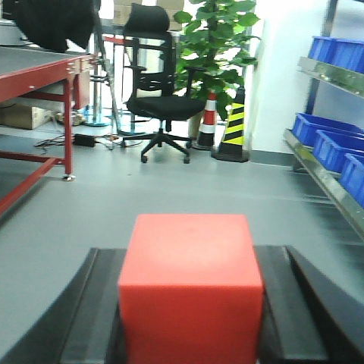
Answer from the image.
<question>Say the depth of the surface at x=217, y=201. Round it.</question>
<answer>About 2.4 metres</answer>
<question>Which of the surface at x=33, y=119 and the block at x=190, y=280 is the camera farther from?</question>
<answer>The surface at x=33, y=119</answer>
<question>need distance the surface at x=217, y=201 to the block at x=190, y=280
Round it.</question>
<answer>About 2.3 metres</answer>
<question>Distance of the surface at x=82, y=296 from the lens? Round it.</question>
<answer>About 0.1 metres</answer>
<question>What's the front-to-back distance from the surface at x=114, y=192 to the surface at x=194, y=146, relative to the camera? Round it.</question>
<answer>About 1.0 metres</answer>
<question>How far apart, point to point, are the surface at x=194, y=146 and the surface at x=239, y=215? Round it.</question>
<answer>About 3.3 metres</answer>
